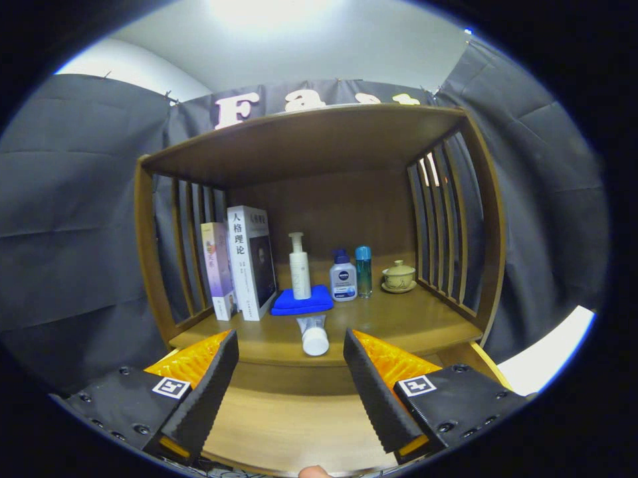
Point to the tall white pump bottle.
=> (300, 267)
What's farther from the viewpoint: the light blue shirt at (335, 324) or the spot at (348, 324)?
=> There isn't a light blue shirt in this view.
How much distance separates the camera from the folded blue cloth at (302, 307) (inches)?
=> The distance between the lens and the folded blue cloth at (302, 307) is 17.3 inches.
